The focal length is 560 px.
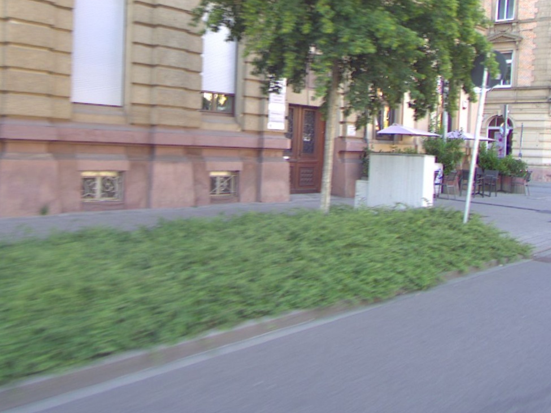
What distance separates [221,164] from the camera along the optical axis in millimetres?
13217

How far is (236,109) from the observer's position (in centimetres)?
1390

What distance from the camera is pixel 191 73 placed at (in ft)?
40.5

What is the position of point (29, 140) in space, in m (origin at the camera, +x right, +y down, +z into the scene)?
(-4.42, -1.11, 9.53)

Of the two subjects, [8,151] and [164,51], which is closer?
[8,151]

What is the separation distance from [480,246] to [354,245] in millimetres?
2737

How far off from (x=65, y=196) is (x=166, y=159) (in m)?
2.45

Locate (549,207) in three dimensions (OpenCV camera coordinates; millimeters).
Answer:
(7485, -49, 17167)

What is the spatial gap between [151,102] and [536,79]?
29.3 meters

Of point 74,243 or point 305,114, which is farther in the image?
point 305,114

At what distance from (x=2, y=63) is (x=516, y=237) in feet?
29.6

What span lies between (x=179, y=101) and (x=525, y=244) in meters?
6.94

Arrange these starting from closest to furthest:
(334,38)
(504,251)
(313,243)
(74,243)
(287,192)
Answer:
(74,243) < (313,243) < (334,38) < (504,251) < (287,192)

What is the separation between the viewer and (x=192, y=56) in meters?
12.3

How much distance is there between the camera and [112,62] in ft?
36.5

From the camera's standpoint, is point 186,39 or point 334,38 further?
point 186,39

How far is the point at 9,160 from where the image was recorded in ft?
30.0

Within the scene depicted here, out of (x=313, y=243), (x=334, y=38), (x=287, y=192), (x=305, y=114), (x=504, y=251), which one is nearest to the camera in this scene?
(x=313, y=243)

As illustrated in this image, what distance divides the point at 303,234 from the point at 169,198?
5531 mm

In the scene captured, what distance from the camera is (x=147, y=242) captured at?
267 inches

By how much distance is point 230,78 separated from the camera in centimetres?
1373

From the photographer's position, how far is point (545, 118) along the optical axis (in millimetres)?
34633

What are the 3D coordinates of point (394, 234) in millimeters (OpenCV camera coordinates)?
(1489, 337, 7647)
